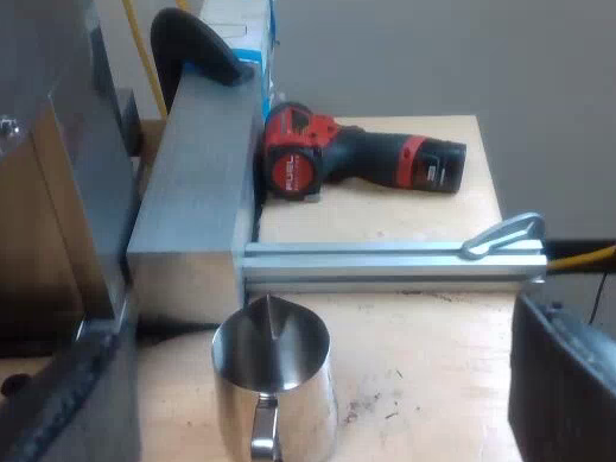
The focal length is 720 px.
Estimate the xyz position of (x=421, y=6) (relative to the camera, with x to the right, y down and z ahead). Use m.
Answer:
(0.180, -0.355, 1.147)

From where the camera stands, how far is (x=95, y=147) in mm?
473

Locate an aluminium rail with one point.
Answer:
(394,263)

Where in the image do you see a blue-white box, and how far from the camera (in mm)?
(242, 19), 763 mm

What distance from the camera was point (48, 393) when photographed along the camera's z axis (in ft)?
0.279

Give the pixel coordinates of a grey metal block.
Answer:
(198, 185)

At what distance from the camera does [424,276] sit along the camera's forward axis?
0.569 m

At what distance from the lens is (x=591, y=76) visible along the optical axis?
1.215 meters

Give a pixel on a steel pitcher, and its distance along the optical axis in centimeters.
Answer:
(273, 393), 40.5 centimeters

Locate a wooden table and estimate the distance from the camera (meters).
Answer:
(430, 364), 0.523 meters

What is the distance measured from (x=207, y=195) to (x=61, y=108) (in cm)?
15.7

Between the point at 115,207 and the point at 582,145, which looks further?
the point at 582,145

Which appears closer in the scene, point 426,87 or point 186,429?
point 186,429

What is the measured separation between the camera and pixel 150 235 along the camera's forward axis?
519 mm

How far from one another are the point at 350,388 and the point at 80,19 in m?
0.302

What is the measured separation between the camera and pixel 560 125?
1.279 meters

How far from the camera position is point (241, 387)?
408 millimetres

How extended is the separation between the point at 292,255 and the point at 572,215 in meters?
0.988

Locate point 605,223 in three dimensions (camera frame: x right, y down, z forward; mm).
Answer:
(579, -14, 1419)

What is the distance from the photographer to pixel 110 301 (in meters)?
0.488

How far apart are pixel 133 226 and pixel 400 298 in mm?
213
